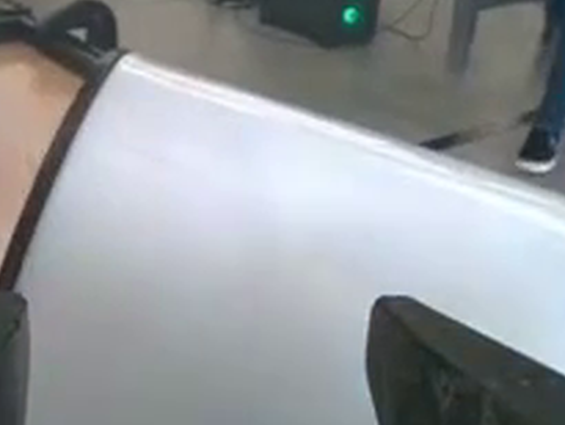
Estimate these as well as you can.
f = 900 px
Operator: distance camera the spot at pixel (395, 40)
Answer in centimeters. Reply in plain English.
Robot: The estimated depth of the spot at pixel (395, 40) from the camera is 389.1 centimeters.
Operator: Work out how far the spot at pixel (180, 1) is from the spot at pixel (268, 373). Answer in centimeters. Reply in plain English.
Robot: The vector from the spot at pixel (180, 1) to the spot at pixel (268, 373) has a length of 430.1 centimeters.
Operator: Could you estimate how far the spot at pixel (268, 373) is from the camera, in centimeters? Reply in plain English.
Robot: Measured from the camera, the spot at pixel (268, 373) is 14.6 centimeters away.
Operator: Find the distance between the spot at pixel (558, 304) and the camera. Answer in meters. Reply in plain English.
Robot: The spot at pixel (558, 304) lies at roughly 0.163 meters from the camera.
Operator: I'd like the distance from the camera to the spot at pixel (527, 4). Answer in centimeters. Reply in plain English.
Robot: The camera is separated from the spot at pixel (527, 4) by 418.4 centimeters.
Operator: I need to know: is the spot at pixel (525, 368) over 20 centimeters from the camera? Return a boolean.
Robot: False
